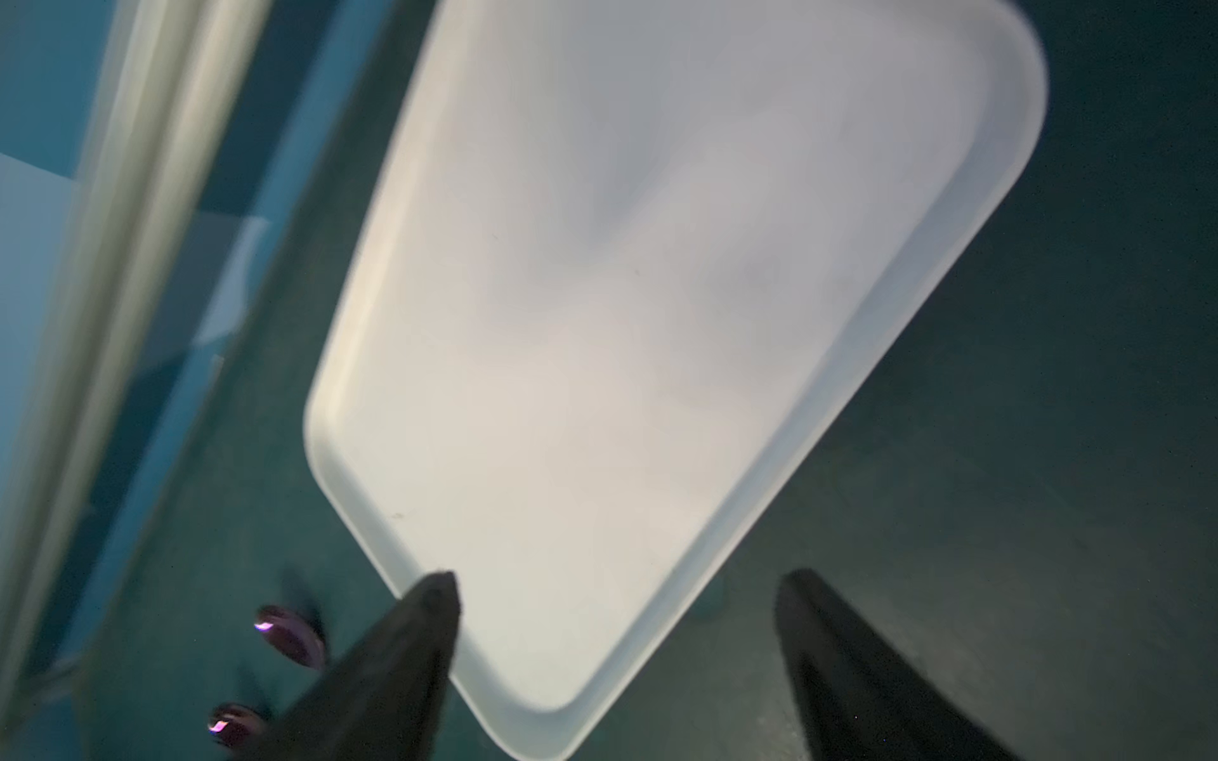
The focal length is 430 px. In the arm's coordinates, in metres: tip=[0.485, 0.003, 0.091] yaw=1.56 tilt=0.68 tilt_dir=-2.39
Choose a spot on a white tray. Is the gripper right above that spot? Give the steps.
White tray: pixel (687, 194)
Where the gripper would land: (719, 513)
Offset right in the picture ≈ -0.011 m
Offset up in the picture ≈ 0.112 m
Picture right, in the arm's axes = (cos(yaw), sin(yaw)) = (cos(1.56), sin(1.56)) = (0.011, 1.000)
Picture up, in the arm's axes = (-sin(yaw), cos(yaw)) = (-1.000, 0.011)
Move = offset right × picture right + offset up × picture up = -0.011 × (0.011, 1.000) + 0.112 × (-1.000, 0.011) = (-0.112, -0.010) m
Goal = tip + move = (0.485, 0.003) + (-0.112, -0.010) = (0.373, -0.007) m
Distance to move = √((-0.112)² + (-0.010)²) = 0.112 m
Lined up (within 0.02 m)? 0.112 ≥ 0.02, so no
